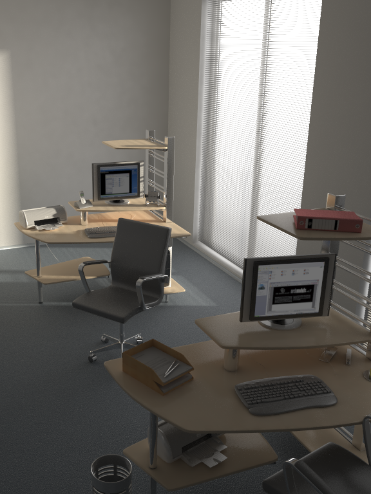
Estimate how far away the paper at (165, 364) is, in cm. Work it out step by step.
Edge pixels: (131, 356), (191, 368)
Real span ≈ 32.2 cm
Apparent span = √((191 − 131)² + (368 − 356)²) = 61 px
Focal length ≈ 570 px
Depth = focal length × real span / apparent span = 570 × 32.2 / 61 = 300.9 cm
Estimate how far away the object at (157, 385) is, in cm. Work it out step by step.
Edge pixels: (122, 369), (192, 377)
Real span ≈ 37.6 cm
Apparent span = √((192 − 122)² + (377 − 369)²) = 70 px
Depth = focal length × real span / apparent span = 570 × 37.6 / 70 = 306.2 cm
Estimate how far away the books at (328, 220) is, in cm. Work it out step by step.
Edge pixels: (293, 218), (362, 222)
Real span ≈ 36.9 cm
Apparent span = √((362 − 293)² + (222 − 218)²) = 69 px
Depth = focal length × real span / apparent span = 570 × 36.9 / 69 = 304.8 cm
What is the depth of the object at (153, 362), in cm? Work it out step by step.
Edge pixels: (122, 354), (192, 369)
Real span ≈ 37.5 cm
Apparent span = √((192 − 122)² + (369 − 354)²) = 72 px
Depth = focal length × real span / apparent span = 570 × 37.5 / 72 = 296.9 cm
